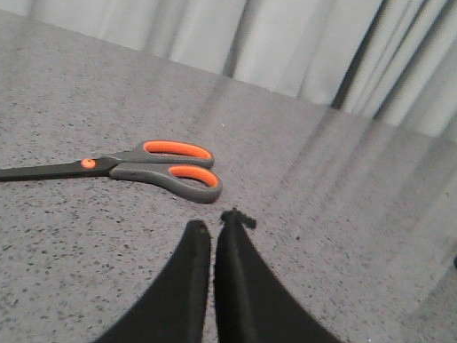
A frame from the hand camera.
Please report the left/right offset of the scissors at pixel (109, 171) from the gripper. Roughly is fine. Answer: left by 3 in
How far must the jaws travel forward to reach the level of the scissors at pixel (109, 171)? Roughly is fine. Answer: ~8 in
